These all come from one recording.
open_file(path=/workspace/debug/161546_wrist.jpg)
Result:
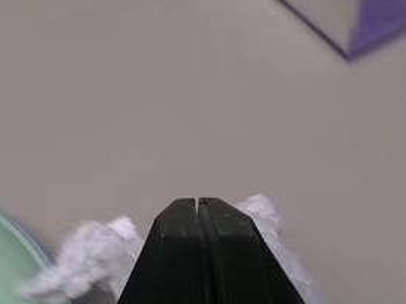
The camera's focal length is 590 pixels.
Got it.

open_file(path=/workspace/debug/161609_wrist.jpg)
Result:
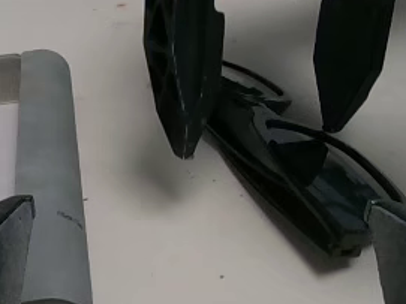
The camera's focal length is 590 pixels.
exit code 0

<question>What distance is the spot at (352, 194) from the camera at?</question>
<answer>7.9 in</answer>
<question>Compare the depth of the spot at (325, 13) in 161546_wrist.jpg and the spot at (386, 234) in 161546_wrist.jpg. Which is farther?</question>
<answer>the spot at (325, 13) in 161546_wrist.jpg</answer>
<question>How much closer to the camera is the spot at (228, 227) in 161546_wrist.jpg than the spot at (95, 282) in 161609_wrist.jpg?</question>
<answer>3.2 in</answer>
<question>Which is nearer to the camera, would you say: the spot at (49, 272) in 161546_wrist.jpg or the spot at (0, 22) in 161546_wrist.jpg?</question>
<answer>the spot at (49, 272) in 161546_wrist.jpg</answer>
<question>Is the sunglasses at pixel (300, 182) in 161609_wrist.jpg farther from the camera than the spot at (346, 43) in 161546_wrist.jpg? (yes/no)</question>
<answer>no</answer>
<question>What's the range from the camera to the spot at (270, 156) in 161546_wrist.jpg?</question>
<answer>9.7 in</answer>
